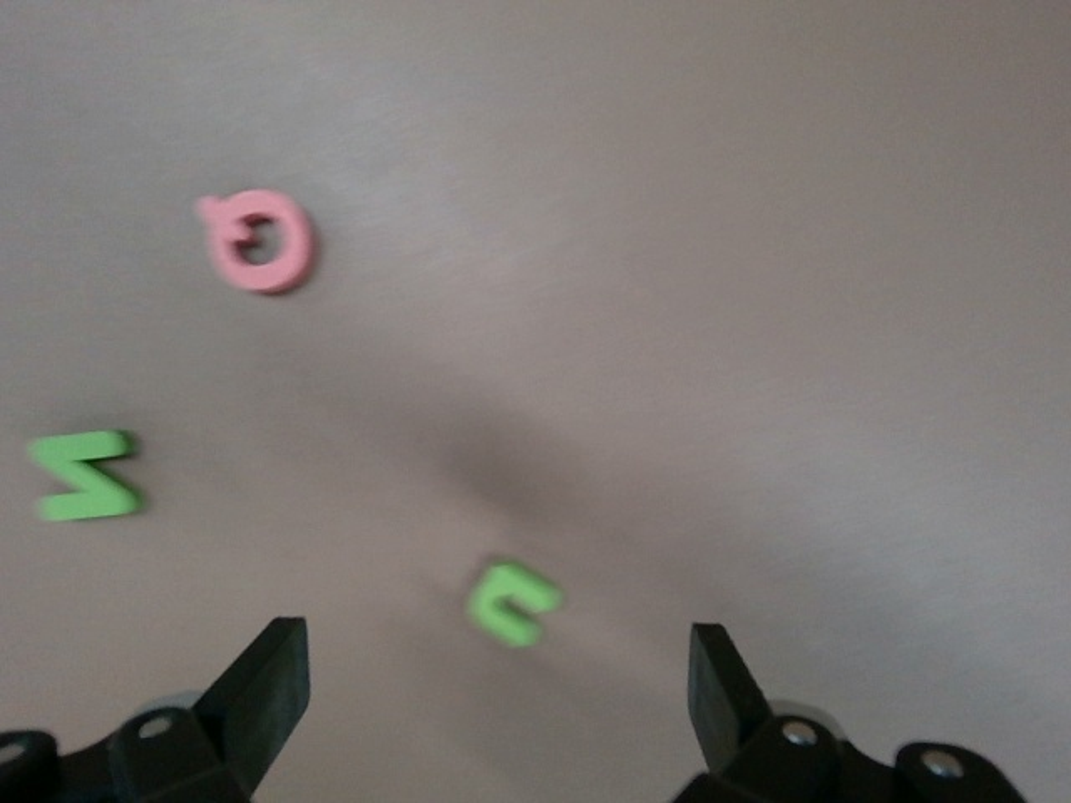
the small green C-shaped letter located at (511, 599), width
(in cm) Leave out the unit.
2.4

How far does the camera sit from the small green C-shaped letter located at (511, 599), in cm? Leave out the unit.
22.9

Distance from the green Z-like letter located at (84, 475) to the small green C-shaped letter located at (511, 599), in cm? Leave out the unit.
15.5

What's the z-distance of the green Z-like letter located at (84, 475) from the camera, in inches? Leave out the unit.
8.8

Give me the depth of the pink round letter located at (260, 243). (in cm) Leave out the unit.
22.2

